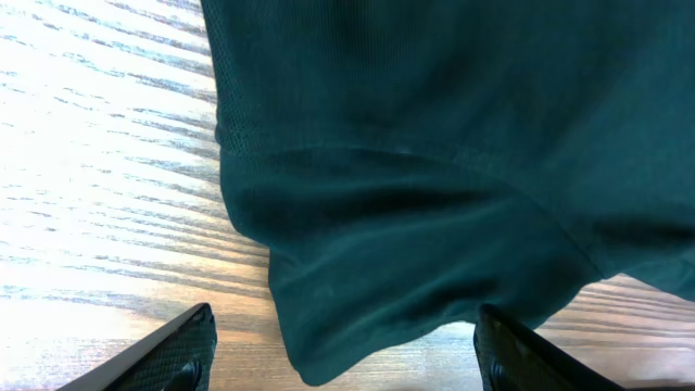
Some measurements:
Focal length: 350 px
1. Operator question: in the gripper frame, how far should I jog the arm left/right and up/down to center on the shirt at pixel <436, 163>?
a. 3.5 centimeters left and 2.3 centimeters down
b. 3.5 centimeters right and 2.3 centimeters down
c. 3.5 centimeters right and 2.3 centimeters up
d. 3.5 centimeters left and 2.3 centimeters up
c
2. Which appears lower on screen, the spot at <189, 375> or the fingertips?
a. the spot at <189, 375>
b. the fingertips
a
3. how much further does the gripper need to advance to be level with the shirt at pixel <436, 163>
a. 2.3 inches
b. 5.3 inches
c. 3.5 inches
a
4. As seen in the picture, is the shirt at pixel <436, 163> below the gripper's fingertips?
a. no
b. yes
a
